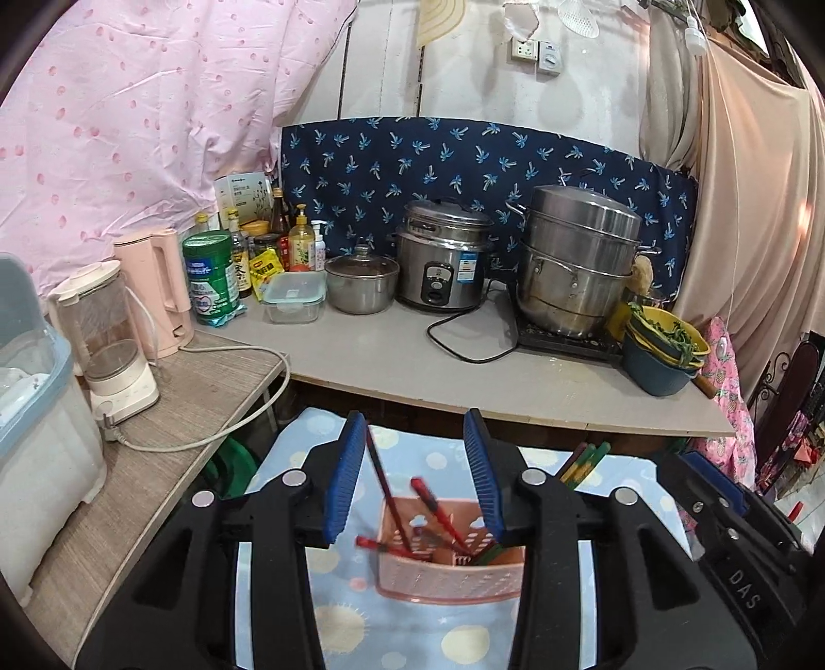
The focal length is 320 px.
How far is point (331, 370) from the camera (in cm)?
57.1
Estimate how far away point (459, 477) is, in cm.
42.0
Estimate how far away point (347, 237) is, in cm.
108.3
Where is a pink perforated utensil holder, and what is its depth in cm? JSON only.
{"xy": [445, 580], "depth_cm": 20.9}
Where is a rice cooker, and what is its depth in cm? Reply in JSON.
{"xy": [442, 243], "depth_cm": 71.1}
